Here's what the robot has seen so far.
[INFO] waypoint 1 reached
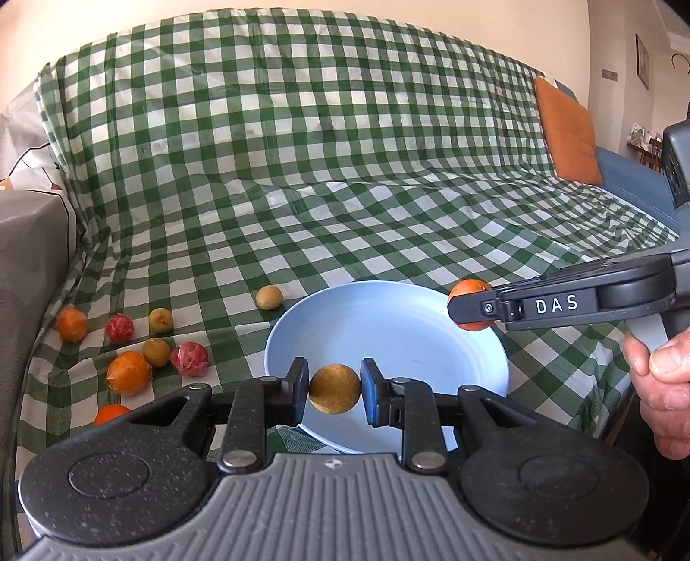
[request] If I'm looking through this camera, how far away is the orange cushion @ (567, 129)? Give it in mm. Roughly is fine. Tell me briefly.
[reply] It's 869 millimeters away.
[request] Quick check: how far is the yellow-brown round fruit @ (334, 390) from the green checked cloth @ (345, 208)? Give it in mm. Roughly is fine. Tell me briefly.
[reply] Just about 452 millimeters.
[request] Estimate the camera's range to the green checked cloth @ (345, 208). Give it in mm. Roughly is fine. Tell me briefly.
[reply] Maybe 541 millimeters.
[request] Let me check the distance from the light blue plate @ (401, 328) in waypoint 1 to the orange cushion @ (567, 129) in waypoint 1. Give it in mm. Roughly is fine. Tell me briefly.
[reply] 1179 millimeters
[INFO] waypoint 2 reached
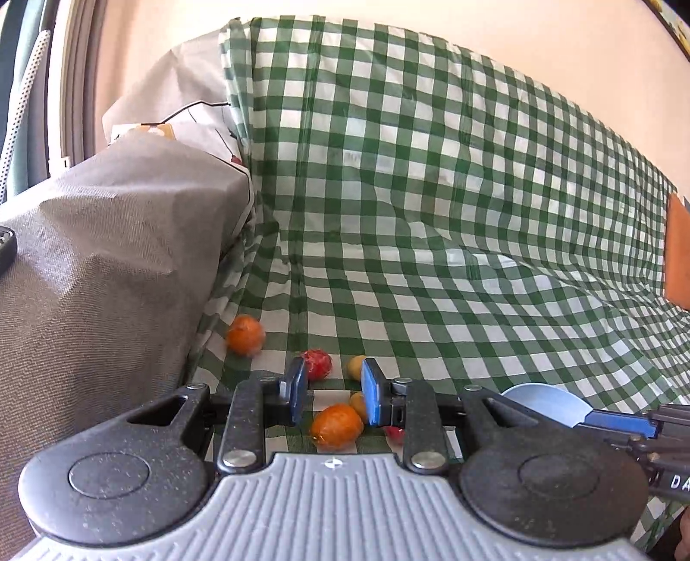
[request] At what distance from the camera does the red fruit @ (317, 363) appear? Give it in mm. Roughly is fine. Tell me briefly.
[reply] 278 millimeters from the camera.
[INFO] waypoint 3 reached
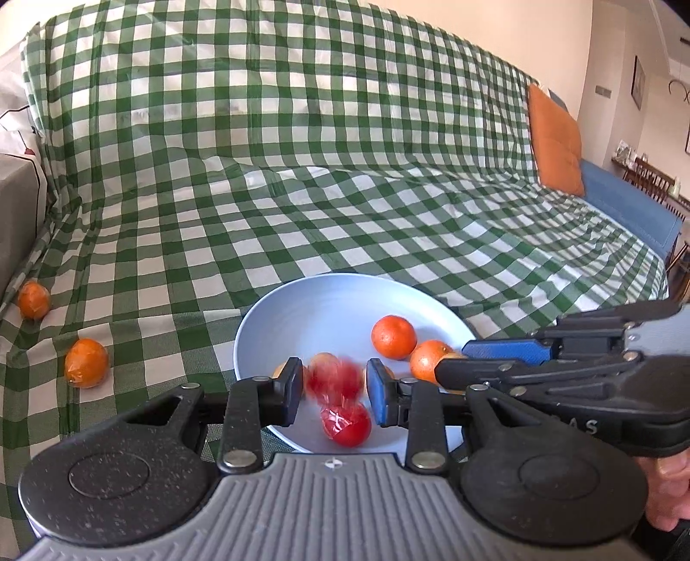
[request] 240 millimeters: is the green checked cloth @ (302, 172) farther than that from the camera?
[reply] yes
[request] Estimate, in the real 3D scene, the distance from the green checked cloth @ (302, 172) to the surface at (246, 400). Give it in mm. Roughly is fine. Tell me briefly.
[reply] About 504 millimeters.
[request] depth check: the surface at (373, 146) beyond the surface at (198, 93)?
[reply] yes
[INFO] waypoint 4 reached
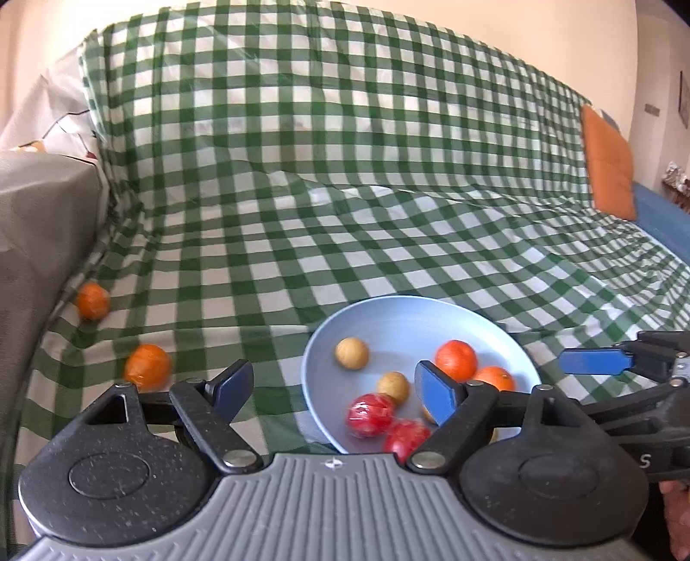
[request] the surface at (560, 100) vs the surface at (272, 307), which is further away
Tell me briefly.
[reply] The surface at (560, 100) is farther.
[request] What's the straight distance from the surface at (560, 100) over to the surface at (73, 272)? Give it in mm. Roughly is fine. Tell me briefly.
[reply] About 1281 millimeters, straight-line.
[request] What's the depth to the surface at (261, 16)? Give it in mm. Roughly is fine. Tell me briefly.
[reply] It's about 431 millimeters away.
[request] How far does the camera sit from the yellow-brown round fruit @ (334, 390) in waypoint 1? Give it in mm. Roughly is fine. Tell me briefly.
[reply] Close to 126 millimeters.
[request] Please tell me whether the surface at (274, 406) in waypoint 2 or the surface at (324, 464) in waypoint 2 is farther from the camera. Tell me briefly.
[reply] The surface at (274, 406) in waypoint 2 is the farther one.
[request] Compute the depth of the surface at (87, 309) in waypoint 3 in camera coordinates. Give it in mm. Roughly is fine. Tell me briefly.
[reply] That's 245 millimeters.
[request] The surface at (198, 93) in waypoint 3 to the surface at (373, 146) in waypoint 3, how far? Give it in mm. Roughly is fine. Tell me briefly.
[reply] ~382 millimeters
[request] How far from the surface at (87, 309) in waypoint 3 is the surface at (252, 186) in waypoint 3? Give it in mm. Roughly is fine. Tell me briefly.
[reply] Estimated: 328 millimeters.
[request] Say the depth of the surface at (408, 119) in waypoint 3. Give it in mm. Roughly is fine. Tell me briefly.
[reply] Maybe 668 millimeters.
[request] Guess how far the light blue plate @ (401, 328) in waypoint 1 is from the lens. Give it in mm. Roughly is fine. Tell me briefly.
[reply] That's 301 millimeters.
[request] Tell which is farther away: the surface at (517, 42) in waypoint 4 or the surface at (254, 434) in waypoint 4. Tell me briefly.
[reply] It's the surface at (517, 42) in waypoint 4.
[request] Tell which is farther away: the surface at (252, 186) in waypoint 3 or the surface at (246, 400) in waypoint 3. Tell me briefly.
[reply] It's the surface at (252, 186) in waypoint 3.
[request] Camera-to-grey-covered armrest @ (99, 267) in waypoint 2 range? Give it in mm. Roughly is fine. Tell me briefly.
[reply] 137 millimeters or so.
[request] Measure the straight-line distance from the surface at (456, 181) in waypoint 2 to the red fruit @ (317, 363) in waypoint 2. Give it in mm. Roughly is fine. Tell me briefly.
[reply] Straight line: 449 millimeters.
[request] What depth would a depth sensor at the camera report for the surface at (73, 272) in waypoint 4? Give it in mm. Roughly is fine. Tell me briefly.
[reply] I'd say 288 millimeters.
